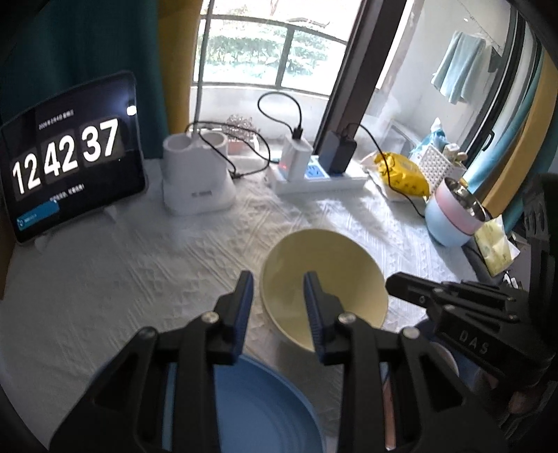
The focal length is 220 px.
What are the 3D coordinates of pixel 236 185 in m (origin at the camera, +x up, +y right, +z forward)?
(0.061, -0.062, 0.317)

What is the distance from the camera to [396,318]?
224 millimetres

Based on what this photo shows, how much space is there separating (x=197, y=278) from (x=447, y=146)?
53.8cm

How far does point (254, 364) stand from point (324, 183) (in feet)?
0.925

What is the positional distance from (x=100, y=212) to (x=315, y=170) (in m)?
0.339

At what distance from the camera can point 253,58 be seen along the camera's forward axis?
135.9cm

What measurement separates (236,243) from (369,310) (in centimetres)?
16.5

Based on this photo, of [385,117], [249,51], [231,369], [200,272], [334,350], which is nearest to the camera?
[334,350]

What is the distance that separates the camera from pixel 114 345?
0.445 feet

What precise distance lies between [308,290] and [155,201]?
0.815ft

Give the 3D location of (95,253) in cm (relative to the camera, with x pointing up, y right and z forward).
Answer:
(-3.4, -21.9, 18.6)

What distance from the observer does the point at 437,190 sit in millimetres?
311

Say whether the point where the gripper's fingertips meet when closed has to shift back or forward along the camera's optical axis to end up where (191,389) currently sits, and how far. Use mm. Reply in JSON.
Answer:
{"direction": "back", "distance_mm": 87}

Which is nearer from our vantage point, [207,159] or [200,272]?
[200,272]

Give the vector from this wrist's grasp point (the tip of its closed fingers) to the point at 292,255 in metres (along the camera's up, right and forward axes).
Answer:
(0.006, 0.014, 0.068)

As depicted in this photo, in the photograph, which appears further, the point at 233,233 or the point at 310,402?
the point at 233,233

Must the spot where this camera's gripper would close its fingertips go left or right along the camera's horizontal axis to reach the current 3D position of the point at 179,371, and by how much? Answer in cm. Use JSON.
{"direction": "left", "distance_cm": 3.0}

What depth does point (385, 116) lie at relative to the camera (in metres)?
1.891

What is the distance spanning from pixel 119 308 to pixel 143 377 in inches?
6.72

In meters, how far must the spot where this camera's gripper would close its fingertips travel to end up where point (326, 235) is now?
0.091

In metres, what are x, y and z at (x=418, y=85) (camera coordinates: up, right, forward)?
(1.524, 1.535, 1.573)

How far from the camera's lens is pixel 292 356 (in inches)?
7.04

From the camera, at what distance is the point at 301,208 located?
313 mm

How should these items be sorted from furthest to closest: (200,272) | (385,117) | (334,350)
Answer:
(385,117), (200,272), (334,350)

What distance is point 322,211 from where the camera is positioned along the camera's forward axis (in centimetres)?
32.0

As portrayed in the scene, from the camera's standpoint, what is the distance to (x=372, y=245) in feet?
0.975

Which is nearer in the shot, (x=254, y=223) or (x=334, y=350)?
(x=334, y=350)
